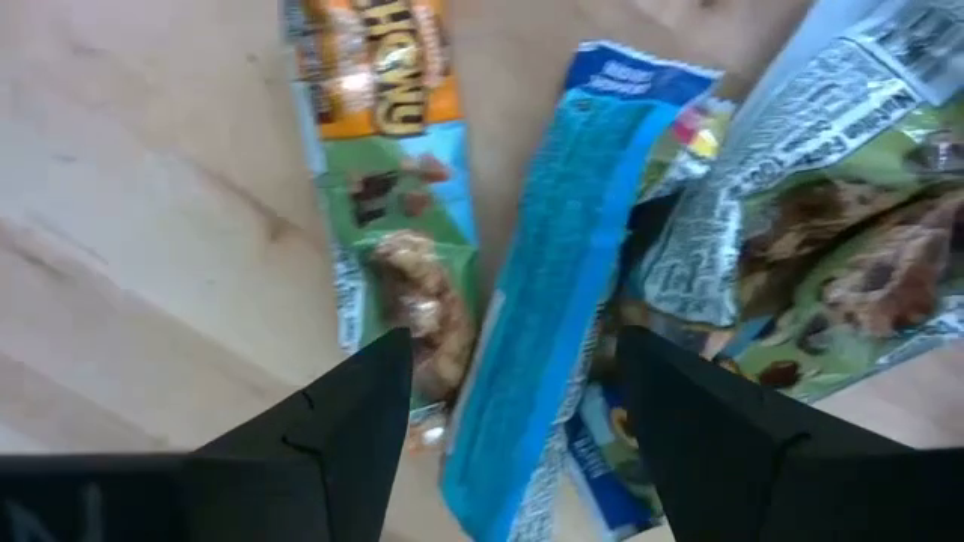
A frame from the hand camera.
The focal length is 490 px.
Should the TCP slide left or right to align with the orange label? For the orange label, it's left.
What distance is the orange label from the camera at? About 4.1 inches.
